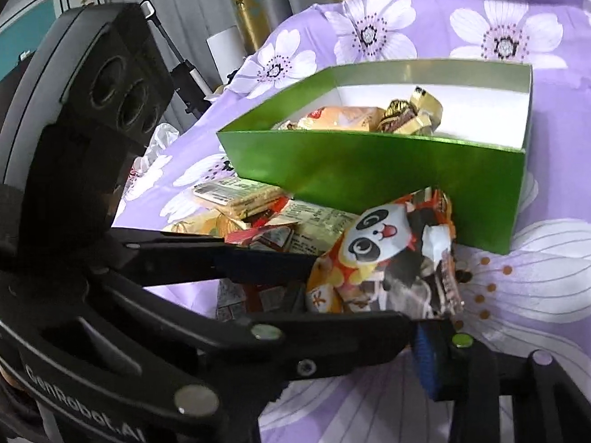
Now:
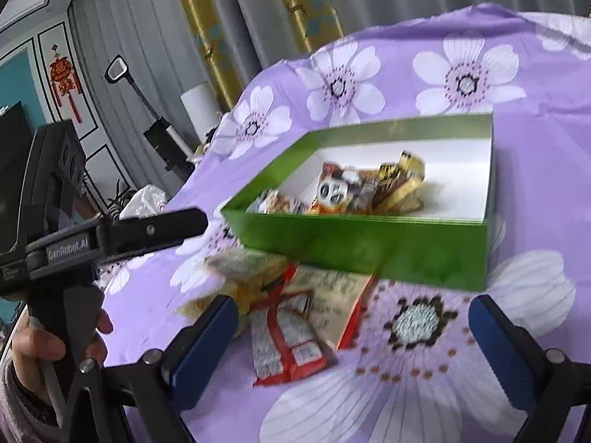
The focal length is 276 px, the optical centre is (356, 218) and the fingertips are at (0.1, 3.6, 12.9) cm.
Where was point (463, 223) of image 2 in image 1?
[491, 147]
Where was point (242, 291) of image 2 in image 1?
[222, 220]
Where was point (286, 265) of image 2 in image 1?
[276, 195]
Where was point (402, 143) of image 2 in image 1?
[428, 87]
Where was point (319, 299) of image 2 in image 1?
[305, 237]
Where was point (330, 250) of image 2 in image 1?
[329, 181]
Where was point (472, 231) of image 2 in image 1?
[502, 158]
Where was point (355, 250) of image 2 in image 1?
[356, 182]
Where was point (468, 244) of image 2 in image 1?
[495, 180]
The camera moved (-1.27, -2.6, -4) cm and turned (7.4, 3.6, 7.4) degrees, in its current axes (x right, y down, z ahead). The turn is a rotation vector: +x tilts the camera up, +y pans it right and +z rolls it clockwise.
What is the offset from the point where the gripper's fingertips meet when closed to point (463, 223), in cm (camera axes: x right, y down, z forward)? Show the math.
Same point in image 1: (491, 147)
Lens distortion: too large to triangulate
Depth ≈ 15.6 cm
Right of the camera ≈ 6.3 cm
Down from the camera ≈ 0.2 cm
Offset = (right, down, depth) - fingertips = (6.3, 0.2, 15.6) - (0.1, 3.6, 12.9) = (6.2, -3.4, 2.7) cm
Between the fingers? no
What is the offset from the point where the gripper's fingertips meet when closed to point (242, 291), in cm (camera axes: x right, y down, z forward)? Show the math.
Same point in image 1: (222, 220)
Lens distortion: noticeable, but triangulation still works here
Without the rotation = (222, 220) rotated by (-7.4, -3.6, -7.4) degrees = (202, 276)
Parallax in x = 202 - 242 = -40 px
Pixels from centre = 202 - 356 = -154 px
Depth = (focal length × move right - pixels from centre × move ahead) / parallax = (276 × (-1.27) - (-154) × (-4)) / (-40) = (-350.52 - 616) / (-40) = -966.52 / (-40) = 24.2 cm
Right of the camera ≈ -10.9 cm
Down from the camera ≈ 6.9 cm
Offset = (right, down, depth) - fingertips = (-10.9, 6.9, 24.2) - (0.1, 3.6, 12.9) = (-11.0, 3.3, 11.3) cm
Between the fingers? no
